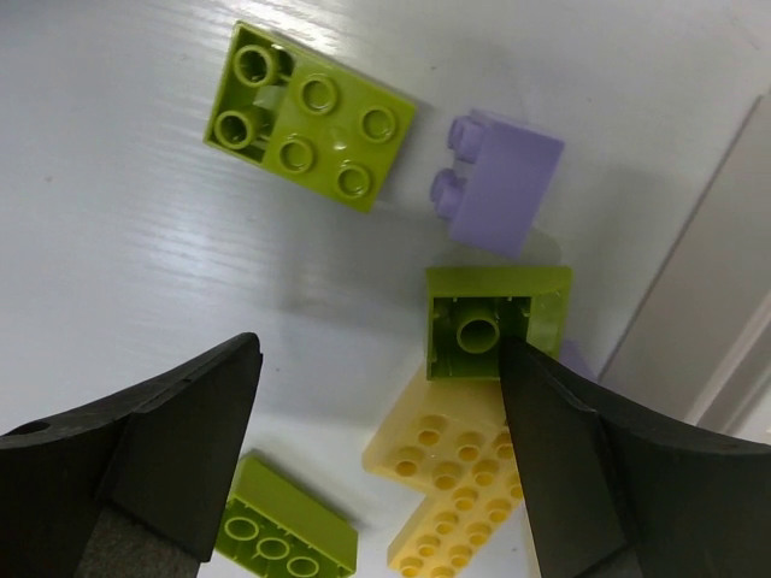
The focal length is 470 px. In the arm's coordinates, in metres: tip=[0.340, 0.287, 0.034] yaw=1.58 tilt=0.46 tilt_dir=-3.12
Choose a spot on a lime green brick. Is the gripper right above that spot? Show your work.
Lime green brick: pixel (293, 113)
Where the gripper would land: (380, 319)
Error right in the picture ≈ -0.019 m
Error up in the picture ≈ 0.069 m
Picture right, in the arm's axes = (cos(yaw), sin(yaw)) = (cos(1.58), sin(1.58)) = (-0.009, 1.000)
Picture up, in the arm's axes = (-sin(yaw), cos(yaw)) = (-1.000, -0.009)
Move = error right × picture right + error up × picture up = -0.019 × (-0.009, 1.000) + 0.069 × (-1.000, -0.009) = (-0.069, -0.020) m
New position = tip + move = (0.340, 0.287) + (-0.069, -0.020) = (0.271, 0.267) m
Distance to move = √((-0.069)² + (-0.020)²) = 0.072 m
Lined up (within 0.02 m)? 0.072 ≥ 0.02, so no
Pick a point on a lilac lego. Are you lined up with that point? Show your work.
Lilac lego: pixel (488, 207)
Where the gripper would land: (380, 319)
Error right in the picture ≈ 0.029 m
Error up in the picture ≈ 0.048 m
Picture right, in the arm's axes = (cos(yaw), sin(yaw)) = (cos(1.58), sin(1.58)) = (-0.009, 1.000)
Picture up, in the arm's axes = (-sin(yaw), cos(yaw)) = (-1.000, -0.009)
Move = error right × picture right + error up × picture up = 0.029 × (-0.009, 1.000) + 0.048 × (-1.000, -0.009) = (-0.048, 0.029) m
New position = tip + move = (0.340, 0.287) + (-0.048, 0.029) = (0.292, 0.316) m
Distance to move = √((-0.048)² + 0.029²) = 0.056 m
Lined up (within 0.02 m)? 0.056 ≥ 0.02, so no
